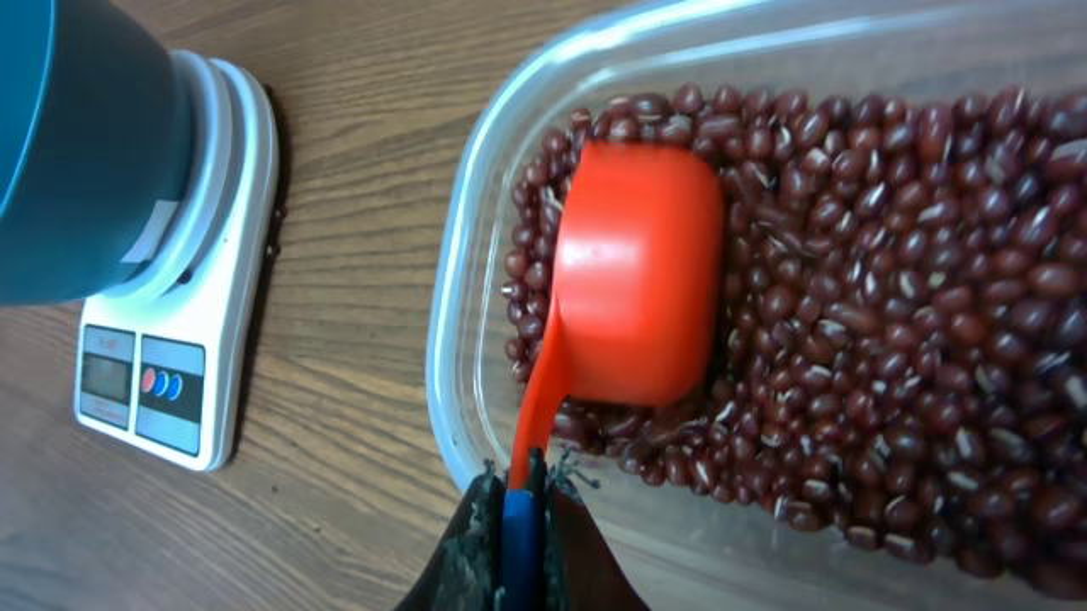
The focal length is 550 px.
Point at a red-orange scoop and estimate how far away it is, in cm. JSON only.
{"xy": [624, 350], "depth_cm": 11.1}
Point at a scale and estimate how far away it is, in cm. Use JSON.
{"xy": [163, 325], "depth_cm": 29.0}
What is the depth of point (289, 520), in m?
0.25
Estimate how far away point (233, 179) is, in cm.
27.1
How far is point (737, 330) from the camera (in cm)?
12.8
